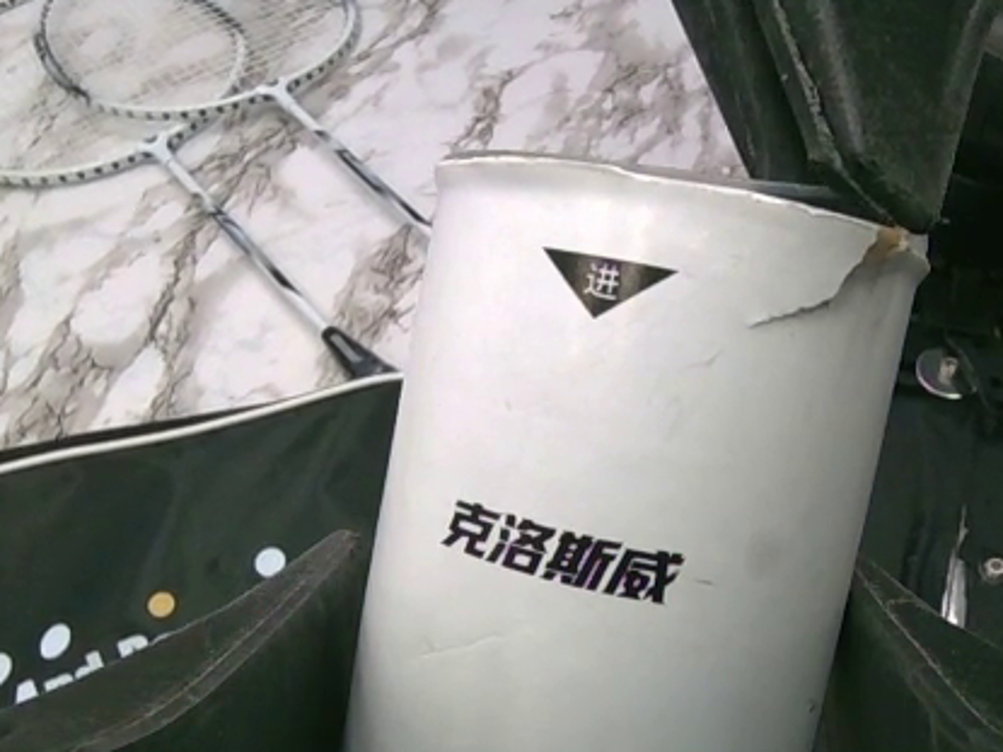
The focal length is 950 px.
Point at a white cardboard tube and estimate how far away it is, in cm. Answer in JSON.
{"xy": [656, 361], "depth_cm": 9.3}
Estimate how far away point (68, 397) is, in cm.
45.5
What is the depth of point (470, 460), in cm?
9.9
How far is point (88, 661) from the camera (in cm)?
32.4
